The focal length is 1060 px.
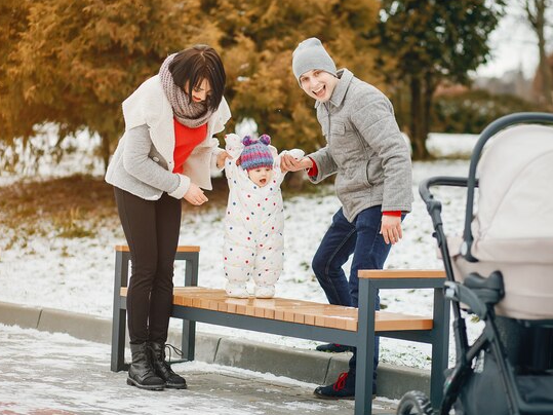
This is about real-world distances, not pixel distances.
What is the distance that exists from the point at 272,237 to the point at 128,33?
8.15 m

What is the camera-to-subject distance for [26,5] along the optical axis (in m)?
14.8

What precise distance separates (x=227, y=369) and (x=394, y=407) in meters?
1.64

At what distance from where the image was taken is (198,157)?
670cm

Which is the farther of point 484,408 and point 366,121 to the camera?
point 366,121

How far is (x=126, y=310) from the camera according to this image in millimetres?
6773

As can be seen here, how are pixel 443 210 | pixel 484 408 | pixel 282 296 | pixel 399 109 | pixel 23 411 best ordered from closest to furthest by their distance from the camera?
1. pixel 484 408
2. pixel 23 411
3. pixel 282 296
4. pixel 443 210
5. pixel 399 109

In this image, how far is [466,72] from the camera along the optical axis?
2157 centimetres

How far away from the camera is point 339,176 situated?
6304 millimetres

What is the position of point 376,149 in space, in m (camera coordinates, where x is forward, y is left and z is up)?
(5.94, -0.56, 0.32)

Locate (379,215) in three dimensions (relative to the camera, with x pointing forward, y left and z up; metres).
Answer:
(6.01, -0.58, -0.04)

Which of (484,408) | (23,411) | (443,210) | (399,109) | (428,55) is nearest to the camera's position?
(484,408)

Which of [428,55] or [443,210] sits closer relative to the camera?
[443,210]

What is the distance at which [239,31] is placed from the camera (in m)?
15.5

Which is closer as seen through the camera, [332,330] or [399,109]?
[332,330]

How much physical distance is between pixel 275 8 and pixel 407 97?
12.3 m

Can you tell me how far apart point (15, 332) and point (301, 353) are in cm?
295

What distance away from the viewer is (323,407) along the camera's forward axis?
6070mm

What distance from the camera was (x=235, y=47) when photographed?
1472 centimetres

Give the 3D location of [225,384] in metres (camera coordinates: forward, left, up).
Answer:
(6.78, 0.33, -1.13)

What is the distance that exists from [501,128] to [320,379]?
2927 millimetres

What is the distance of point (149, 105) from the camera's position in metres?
6.21

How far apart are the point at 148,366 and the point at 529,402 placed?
2963mm
